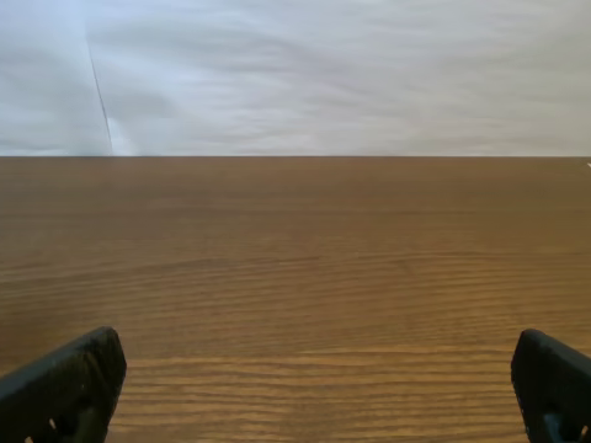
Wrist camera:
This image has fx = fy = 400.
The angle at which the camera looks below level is 32°.
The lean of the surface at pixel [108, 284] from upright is 90°.
